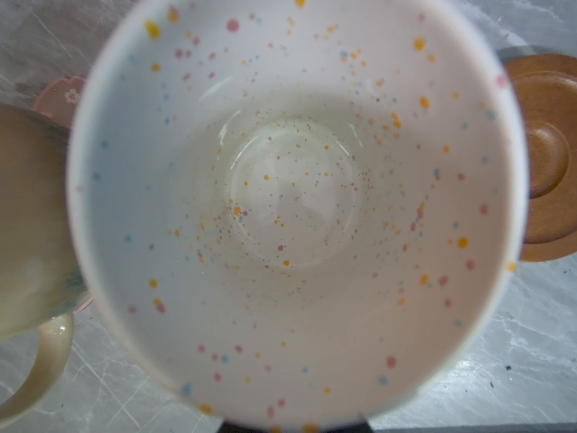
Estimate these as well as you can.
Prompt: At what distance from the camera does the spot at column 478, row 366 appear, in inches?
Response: ~6.2 inches.

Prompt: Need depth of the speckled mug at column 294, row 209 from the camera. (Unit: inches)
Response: ~5.5 inches.

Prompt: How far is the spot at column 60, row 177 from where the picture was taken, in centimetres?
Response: ~10.3 centimetres.

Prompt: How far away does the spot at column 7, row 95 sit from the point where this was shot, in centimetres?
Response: ~17.0 centimetres.

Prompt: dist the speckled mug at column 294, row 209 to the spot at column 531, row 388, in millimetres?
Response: ~190 millimetres.

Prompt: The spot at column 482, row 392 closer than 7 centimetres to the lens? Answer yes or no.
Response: No.

